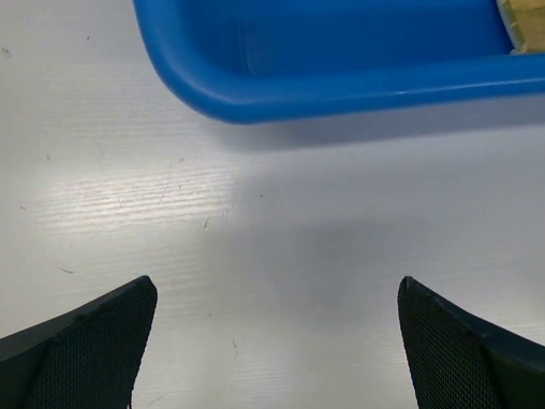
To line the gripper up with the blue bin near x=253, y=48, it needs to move 2.5 centimetres to the left.
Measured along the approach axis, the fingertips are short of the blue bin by 23.9 centimetres.
